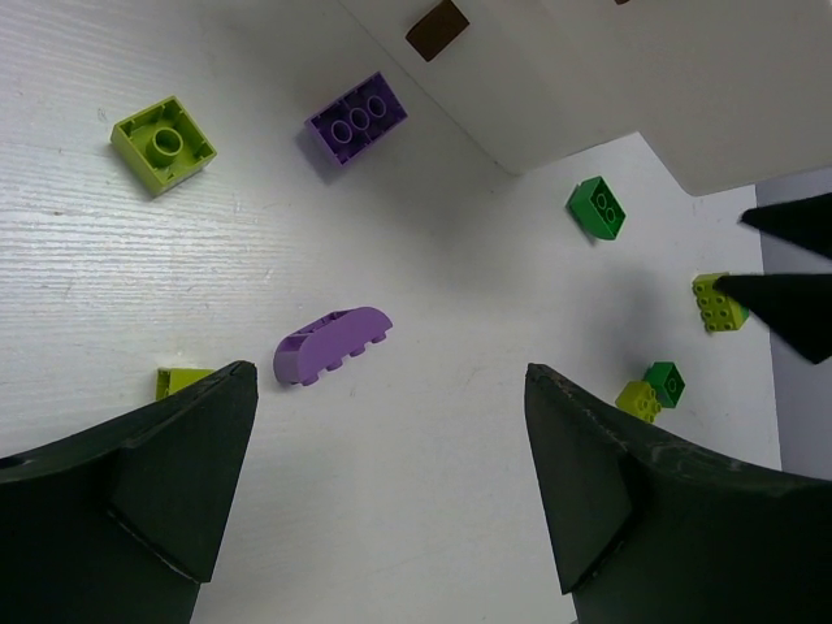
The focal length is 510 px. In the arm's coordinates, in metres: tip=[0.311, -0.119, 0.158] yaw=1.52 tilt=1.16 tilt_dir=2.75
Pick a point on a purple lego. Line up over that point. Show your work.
Purple lego: at (316, 347)
Spot straight below the gripper: (227, 383)
Offset right in the image ≈ 0.033 m
Offset up in the image ≈ 0.018 m
Image right, in the arm's axes = (cos(yaw), sin(yaw)) = (cos(1.52), sin(1.52)) = (0.051, 0.999)
Image up, in the arm's axes = (-sin(yaw), cos(yaw)) = (-0.999, 0.051)
Move = offset right * image right + offset up * image up = 0.033 * (0.051, 0.999) + 0.018 * (-0.999, 0.051) = (-0.016, 0.034) m
New position = tip + move = (0.311, -0.119) + (-0.016, 0.034) = (0.295, -0.085) m
Distance to move = sqrt((-0.016)^2 + 0.034^2) = 0.038 m
Lined up already (within 0.02 m)? 0.038 >= 0.02, so no
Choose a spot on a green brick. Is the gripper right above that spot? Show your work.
Green brick: at (160, 142)
Spot straight below the gripper: (227, 383)
Offset right in the image ≈ -0.045 m
Offset up in the image ≈ 0.112 m
Image right, in the arm's axes = (cos(yaw), sin(yaw)) = (cos(1.52), sin(1.52)) = (0.051, 0.999)
Image up, in the arm's axes = (-sin(yaw), cos(yaw)) = (-0.999, 0.051)
Move = offset right * image right + offset up * image up = -0.045 * (0.051, 0.999) + 0.112 * (-0.999, 0.051) = (-0.114, -0.039) m
New position = tip + move = (0.311, -0.119) + (-0.114, -0.039) = (0.197, -0.158) m
Distance to move = sqrt((-0.114)^2 + (-0.039)^2) = 0.120 m
Lined up (within 0.02 m)? 0.120 >= 0.02, so no
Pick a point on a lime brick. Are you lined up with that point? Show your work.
Lime brick: at (637, 399)
Spot straight below the gripper: (227, 383)
Offset right in the image ≈ 0.355 m
Offset up in the image ≈ -0.008 m
Image right, in the arm's axes = (cos(yaw), sin(yaw)) = (cos(1.52), sin(1.52)) = (0.051, 0.999)
Image up, in the arm's axes = (-sin(yaw), cos(yaw)) = (-0.999, 0.051)
Move = offset right * image right + offset up * image up = 0.355 * (0.051, 0.999) + (-0.008) * (-0.999, 0.051) = (0.026, 0.354) m
New position = tip + move = (0.311, -0.119) + (0.026, 0.354) = (0.337, 0.235) m
Distance to move = sqrt(0.026^2 + 0.354^2) = 0.355 m
Lined up (within 0.02 m)? 0.355 >= 0.02, so no
